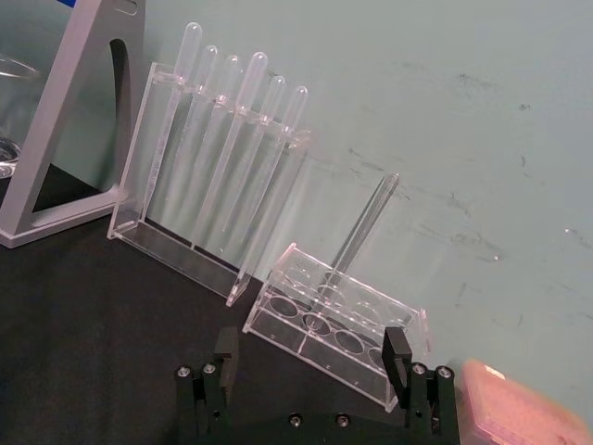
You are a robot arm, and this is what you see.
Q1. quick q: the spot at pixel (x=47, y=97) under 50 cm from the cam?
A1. Yes

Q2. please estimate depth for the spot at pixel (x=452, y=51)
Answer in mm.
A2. Roughly 318 mm.

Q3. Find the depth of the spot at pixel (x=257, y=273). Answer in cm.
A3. I'd estimate 43.0 cm.

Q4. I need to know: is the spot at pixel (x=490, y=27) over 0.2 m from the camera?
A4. Yes

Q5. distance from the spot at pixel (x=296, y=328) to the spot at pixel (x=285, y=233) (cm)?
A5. Approximately 10.5 cm.

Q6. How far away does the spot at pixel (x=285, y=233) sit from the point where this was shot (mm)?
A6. Estimated at 411 mm.

